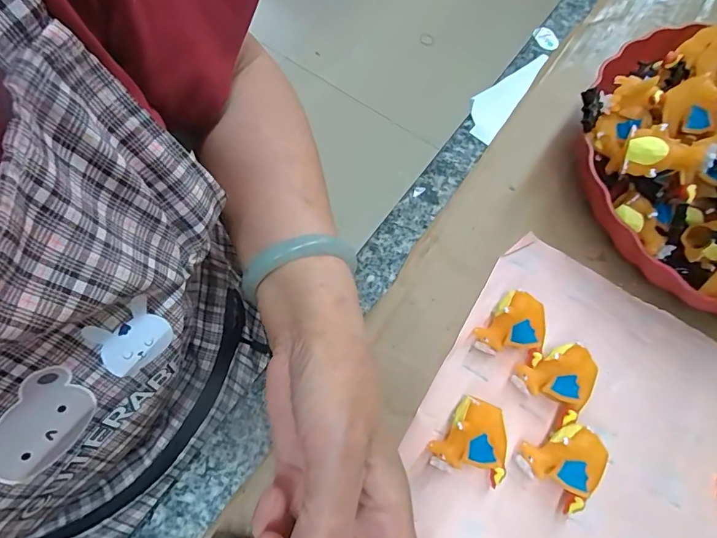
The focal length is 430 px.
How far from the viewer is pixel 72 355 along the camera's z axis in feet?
0.60

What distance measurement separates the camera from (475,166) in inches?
13.67

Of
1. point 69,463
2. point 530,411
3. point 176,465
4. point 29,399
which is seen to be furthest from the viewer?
point 176,465

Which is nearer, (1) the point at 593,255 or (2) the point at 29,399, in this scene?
(2) the point at 29,399

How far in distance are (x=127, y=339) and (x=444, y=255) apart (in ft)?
0.68

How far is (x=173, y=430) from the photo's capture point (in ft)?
0.98

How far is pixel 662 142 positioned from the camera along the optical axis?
0.26 meters

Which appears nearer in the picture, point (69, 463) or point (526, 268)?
point (69, 463)

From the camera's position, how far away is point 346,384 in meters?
0.18

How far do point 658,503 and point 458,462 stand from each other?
0.13 metres

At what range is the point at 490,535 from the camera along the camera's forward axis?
0.806ft

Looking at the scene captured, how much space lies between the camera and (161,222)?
0.19 meters

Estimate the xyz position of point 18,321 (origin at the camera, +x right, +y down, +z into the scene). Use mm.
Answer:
(-111, 17, 140)

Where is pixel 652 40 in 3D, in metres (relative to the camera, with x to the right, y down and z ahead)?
(0.228, -0.177, 0.333)

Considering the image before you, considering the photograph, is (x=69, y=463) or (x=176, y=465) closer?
(x=69, y=463)

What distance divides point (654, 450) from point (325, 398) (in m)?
0.23

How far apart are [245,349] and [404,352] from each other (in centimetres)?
13.5

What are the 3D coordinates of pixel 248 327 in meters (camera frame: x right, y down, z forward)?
(-0.091, 0.048, 0.354)

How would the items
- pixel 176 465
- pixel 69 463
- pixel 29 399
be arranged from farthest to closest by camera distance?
pixel 176 465 → pixel 69 463 → pixel 29 399

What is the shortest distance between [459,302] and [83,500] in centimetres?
28.1

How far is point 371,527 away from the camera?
0.571 feet

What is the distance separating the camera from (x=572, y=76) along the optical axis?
387 mm

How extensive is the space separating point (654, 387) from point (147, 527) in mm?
326
